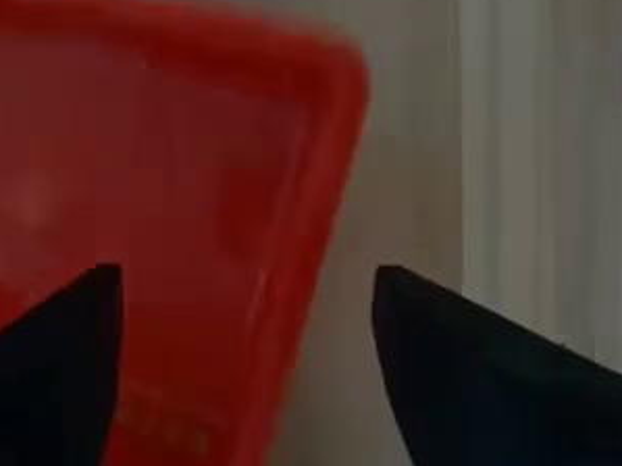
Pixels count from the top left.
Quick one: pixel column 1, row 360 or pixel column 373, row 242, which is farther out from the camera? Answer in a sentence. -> Pixel column 373, row 242 is further.
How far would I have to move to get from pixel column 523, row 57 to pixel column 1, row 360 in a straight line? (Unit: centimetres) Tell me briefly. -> ~27.1 cm
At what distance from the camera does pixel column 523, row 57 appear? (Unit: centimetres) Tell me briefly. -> Estimated at 29.5 cm.
